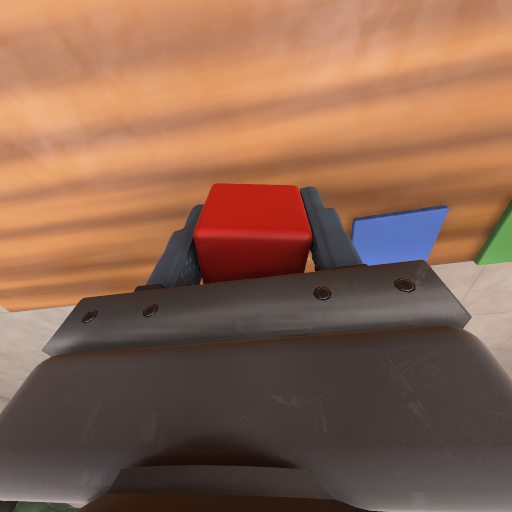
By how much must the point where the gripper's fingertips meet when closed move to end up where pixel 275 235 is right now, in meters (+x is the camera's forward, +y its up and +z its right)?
(-0.051, -0.022, 0.009)

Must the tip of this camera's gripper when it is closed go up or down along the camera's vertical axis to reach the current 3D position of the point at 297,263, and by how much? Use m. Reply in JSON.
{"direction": "down", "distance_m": 0.035}

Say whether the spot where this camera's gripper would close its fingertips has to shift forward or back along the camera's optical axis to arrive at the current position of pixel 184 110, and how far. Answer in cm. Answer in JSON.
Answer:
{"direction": "forward", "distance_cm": 2.5}

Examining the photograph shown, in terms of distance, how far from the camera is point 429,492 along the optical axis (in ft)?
0.105

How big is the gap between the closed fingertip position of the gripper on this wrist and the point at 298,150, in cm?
8.3

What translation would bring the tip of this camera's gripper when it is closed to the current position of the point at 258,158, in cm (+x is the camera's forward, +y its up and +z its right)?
(4.8, 5.5, 0.3)

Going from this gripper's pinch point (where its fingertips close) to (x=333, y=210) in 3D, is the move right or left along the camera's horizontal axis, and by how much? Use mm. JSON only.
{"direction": "right", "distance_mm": 40}

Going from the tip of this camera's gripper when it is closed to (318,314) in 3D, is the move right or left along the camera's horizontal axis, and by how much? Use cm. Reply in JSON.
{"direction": "right", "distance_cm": 1.6}

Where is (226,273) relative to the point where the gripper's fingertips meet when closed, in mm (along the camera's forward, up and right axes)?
(-36, -40, -14)

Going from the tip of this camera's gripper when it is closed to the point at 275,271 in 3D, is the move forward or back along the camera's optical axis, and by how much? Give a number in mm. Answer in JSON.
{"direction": "back", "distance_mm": 37}

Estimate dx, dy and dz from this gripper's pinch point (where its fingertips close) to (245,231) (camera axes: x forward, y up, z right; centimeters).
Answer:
(-5.1, -2.1, -0.4)

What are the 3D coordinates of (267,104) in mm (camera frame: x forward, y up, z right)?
(171, 117, 9)

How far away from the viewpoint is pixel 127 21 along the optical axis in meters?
0.143

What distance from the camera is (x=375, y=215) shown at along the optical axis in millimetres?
230

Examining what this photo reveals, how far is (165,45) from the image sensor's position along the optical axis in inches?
5.90

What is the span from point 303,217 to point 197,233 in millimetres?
51

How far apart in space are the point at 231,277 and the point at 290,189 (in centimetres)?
6.2

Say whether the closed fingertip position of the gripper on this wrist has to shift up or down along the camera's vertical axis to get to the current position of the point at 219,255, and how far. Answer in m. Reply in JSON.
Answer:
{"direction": "down", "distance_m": 0.031}

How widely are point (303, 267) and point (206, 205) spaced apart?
5.9 centimetres

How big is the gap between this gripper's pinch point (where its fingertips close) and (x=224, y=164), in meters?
0.078
